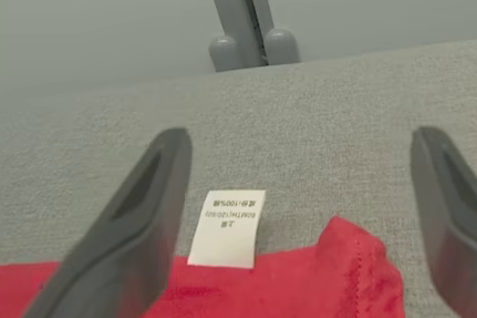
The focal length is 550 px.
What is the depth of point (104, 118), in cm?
34.2
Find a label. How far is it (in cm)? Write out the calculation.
Pixel: (225, 239)
Endpoints: (219, 266), (232, 191)
Size in the image = sqrt((232 - 219)^2 + (266 - 191)^2) = 76 px
True size: about 2.8 cm
Depth = focal length * true size / size in the image = 550 * 2.8 / 76 = 20.3 cm
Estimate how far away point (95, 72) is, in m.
0.731
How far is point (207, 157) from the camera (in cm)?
27.5
